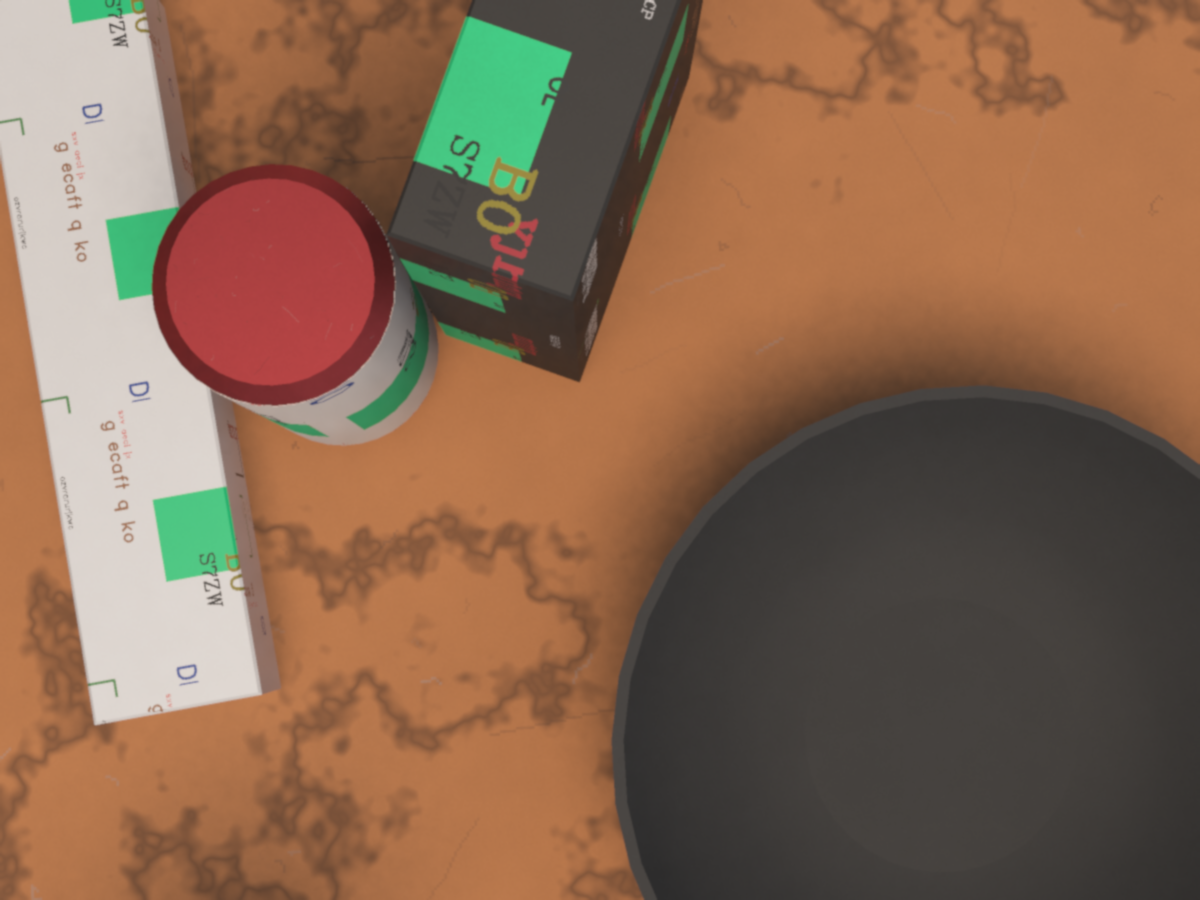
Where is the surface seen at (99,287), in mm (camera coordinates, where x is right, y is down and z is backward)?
(-132, -43, -552)

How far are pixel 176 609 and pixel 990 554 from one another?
8.65 inches

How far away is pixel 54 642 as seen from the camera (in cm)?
58.0

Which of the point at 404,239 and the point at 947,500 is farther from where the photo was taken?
the point at 947,500

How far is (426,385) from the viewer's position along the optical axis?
0.570 m

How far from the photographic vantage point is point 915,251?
58.8 centimetres

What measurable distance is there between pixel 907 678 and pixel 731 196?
5.62 inches

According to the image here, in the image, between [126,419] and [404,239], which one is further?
[126,419]

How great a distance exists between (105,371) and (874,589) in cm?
21.5

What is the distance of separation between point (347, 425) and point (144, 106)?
0.107 meters

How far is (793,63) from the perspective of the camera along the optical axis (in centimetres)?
59.1

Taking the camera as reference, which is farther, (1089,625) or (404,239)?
(1089,625)

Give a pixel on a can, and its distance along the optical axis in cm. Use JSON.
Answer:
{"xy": [295, 305], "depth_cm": 45.2}

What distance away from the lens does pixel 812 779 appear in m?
0.574

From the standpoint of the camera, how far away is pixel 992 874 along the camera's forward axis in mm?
572

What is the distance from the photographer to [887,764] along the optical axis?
22.62 inches

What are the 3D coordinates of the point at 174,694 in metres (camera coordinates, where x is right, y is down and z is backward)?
(-0.111, 0.064, -0.545)

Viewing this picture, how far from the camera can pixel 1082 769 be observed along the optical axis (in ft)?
1.883
